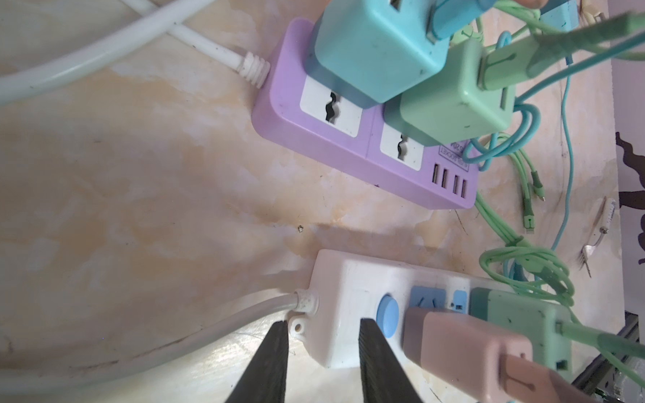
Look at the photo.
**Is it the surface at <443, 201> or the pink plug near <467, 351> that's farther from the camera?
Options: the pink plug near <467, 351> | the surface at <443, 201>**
the surface at <443, 201>

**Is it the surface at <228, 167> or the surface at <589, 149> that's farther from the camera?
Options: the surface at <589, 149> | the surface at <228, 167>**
the surface at <589, 149>

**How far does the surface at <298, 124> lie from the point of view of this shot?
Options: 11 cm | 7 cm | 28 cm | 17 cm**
11 cm

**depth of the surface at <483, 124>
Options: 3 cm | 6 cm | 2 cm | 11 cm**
11 cm

